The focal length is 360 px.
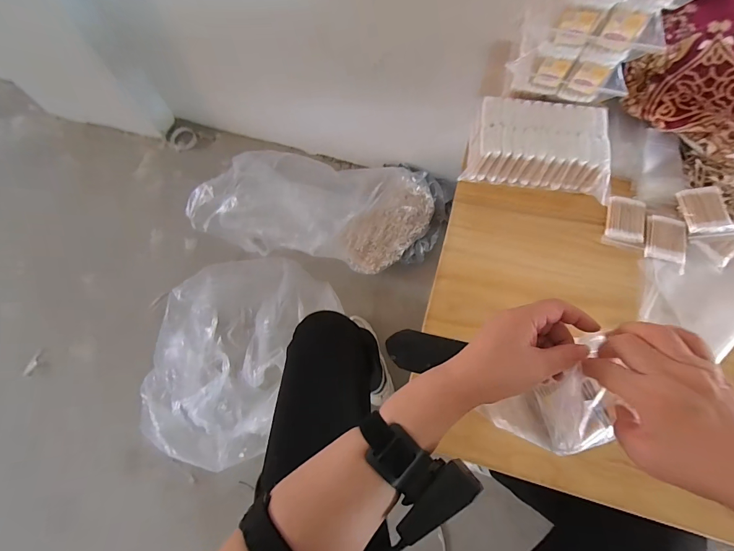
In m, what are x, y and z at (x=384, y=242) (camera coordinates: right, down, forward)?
(0.050, -0.097, 1.045)

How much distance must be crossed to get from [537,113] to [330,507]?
0.618 metres

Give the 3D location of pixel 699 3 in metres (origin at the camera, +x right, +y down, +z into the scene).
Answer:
(0.506, -0.414, 0.540)

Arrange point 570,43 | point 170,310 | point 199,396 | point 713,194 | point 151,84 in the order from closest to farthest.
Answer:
point 570,43 → point 713,194 → point 199,396 → point 170,310 → point 151,84

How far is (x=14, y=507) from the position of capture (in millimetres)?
718

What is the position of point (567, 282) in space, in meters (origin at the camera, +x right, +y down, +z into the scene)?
(0.316, 0.010, 0.561)

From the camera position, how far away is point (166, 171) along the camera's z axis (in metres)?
1.305

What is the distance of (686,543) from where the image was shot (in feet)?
1.503

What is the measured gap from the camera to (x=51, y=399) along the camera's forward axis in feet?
3.649

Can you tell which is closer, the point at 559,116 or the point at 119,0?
the point at 559,116

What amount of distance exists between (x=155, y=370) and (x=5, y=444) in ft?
0.965

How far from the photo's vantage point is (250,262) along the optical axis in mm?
1184

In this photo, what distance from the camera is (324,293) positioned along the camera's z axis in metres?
1.023

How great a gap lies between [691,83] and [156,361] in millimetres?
1229

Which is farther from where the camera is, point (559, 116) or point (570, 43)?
point (559, 116)

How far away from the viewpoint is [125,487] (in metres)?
0.996

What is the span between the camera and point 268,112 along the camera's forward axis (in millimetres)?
1315

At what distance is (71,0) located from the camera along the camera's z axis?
3.206ft

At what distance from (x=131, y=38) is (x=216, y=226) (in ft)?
2.157

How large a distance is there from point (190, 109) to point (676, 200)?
1.407 m

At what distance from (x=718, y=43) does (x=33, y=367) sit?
5.724 ft

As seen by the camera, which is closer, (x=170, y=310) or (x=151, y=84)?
(x=170, y=310)

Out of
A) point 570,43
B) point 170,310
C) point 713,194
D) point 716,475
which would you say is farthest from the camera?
point 170,310
